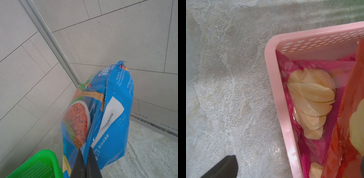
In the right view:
The distance between the lens and the magenta bag located at column 321, row 65 is 14.4 cm.
The depth of the spot at column 245, row 155 is 22.2 cm.
From where the picture was taken, the spot at column 224, row 145 is about 21.8 cm away.
The camera is separated from the spot at column 343, row 11 by 22.1 cm.
The scene depth at the spot at column 357, row 140 is 8.7 cm.
